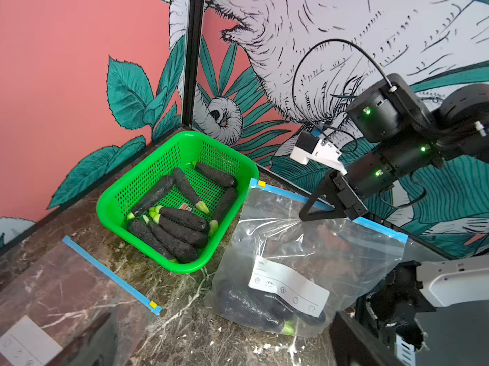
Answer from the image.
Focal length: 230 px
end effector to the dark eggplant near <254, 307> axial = 24.5 cm
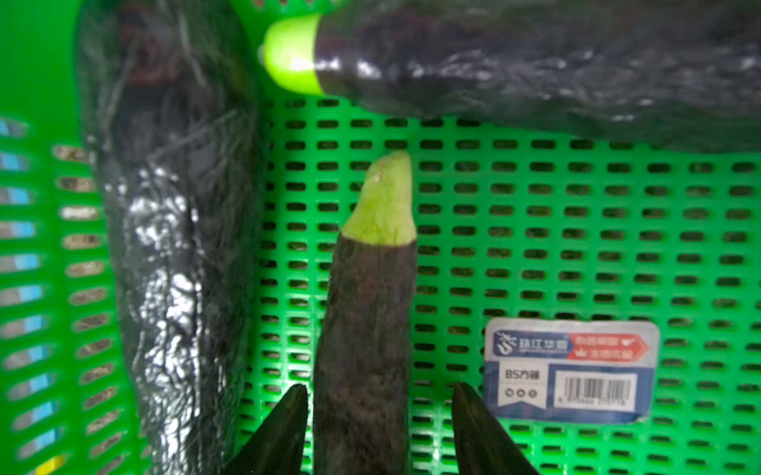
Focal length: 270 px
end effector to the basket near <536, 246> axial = 1.7 cm
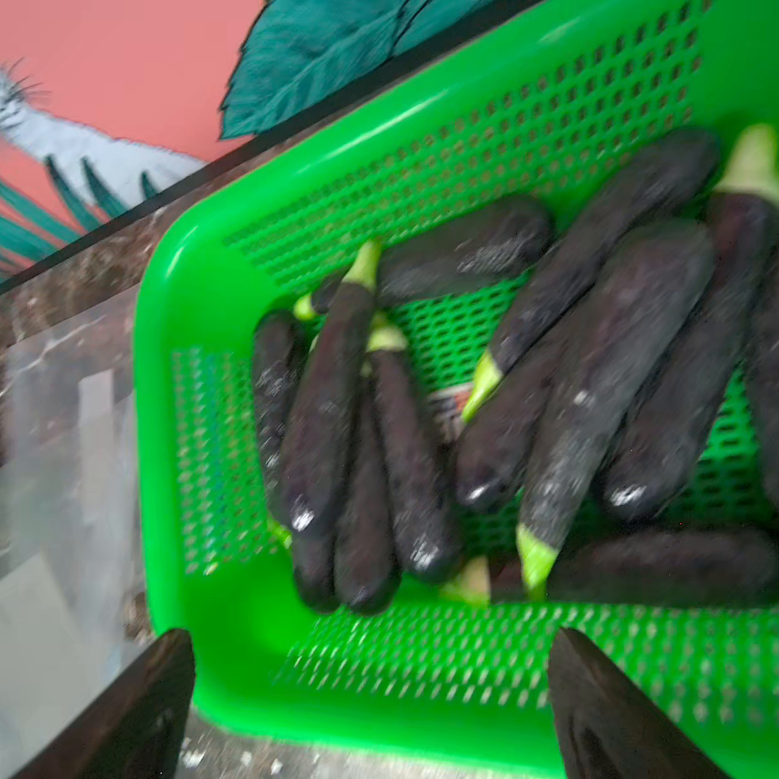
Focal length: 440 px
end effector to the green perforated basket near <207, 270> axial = 21.6 cm
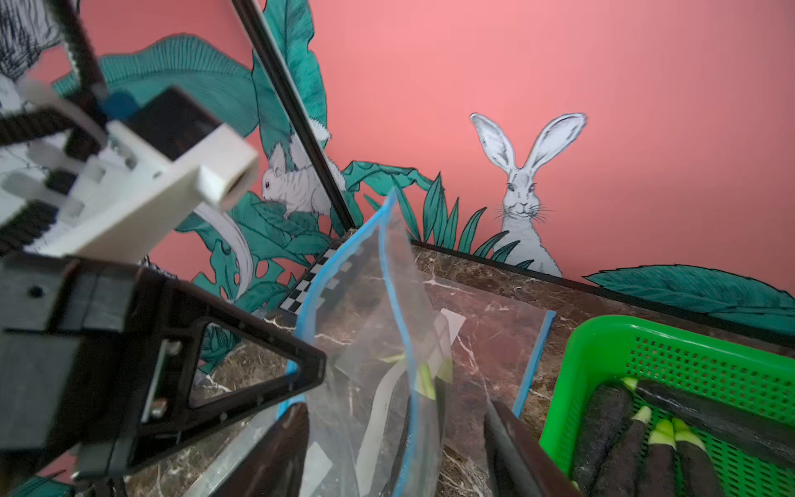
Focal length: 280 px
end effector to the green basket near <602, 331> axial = 21.7 cm
